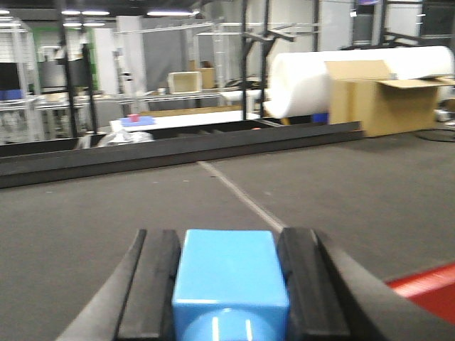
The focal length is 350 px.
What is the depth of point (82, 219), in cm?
84.0
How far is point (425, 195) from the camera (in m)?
0.88
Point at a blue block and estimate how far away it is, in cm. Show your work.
Pixel: (229, 276)
Edge pixels: (175, 285), (285, 285)
Size in pixels = 285 - 175 = 110 px
True size: about 2.8 cm
Depth = focal length * true size / size in pixels = 350 * 2.8 / 110 = 8.9 cm
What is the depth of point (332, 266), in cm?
9.3
